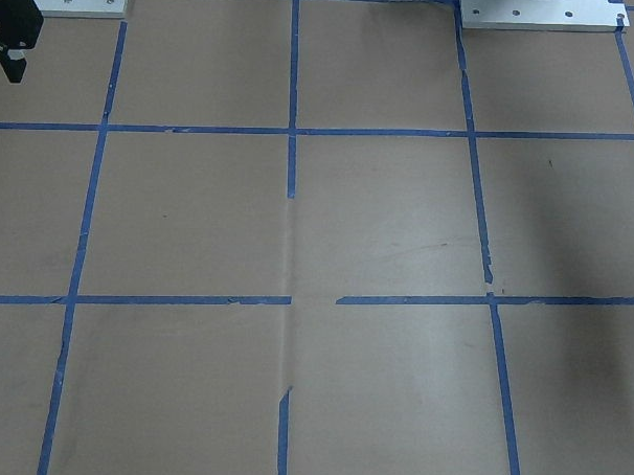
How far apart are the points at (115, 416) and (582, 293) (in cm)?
54.9
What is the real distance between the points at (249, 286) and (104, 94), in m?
0.35
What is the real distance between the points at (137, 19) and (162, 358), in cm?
50.2
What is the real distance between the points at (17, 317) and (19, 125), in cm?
26.6
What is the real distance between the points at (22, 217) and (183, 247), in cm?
20.4
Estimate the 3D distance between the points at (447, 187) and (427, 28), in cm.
26.9
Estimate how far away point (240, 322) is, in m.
0.84
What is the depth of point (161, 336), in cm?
82.8
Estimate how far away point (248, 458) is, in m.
0.77
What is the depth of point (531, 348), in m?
0.84
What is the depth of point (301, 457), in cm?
76.6
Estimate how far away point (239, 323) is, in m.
0.84
